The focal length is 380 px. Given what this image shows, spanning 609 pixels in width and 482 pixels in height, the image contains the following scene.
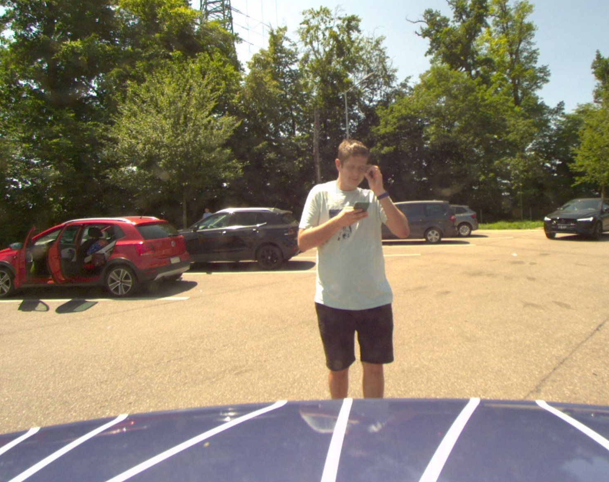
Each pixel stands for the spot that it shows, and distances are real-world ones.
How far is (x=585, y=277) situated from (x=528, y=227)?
14.7 meters

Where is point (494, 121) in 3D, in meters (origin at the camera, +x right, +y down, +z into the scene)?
(14.90, -9.31, 27.00)

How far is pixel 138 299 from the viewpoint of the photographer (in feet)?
25.7

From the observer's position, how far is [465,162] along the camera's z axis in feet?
92.4

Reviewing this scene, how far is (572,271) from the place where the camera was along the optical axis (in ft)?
26.5

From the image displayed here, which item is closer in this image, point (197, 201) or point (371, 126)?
point (197, 201)

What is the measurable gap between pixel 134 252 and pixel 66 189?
16.9 meters

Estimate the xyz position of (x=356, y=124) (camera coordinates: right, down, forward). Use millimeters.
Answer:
(4332, -9344, 29141)

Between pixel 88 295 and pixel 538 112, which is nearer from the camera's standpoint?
pixel 88 295

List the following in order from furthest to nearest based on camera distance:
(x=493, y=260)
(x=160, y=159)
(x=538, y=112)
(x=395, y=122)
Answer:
1. (x=538, y=112)
2. (x=395, y=122)
3. (x=160, y=159)
4. (x=493, y=260)

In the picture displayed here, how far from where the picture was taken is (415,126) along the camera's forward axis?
82.9ft

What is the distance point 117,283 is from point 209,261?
2.59 meters

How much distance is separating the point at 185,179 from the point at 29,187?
397 inches

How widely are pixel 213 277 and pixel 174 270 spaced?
196 cm

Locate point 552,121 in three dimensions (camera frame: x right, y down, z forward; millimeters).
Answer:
(25611, -12162, 34939)

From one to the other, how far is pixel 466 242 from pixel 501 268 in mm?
6464

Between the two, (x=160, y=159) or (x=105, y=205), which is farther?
(x=105, y=205)

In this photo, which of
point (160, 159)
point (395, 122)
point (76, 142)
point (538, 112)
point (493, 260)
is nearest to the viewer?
point (493, 260)

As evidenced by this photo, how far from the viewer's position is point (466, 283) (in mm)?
7620

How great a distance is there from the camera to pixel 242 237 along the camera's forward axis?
32.1 feet

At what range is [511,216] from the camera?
31.2 meters

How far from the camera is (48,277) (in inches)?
271

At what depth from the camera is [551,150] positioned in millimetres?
31124
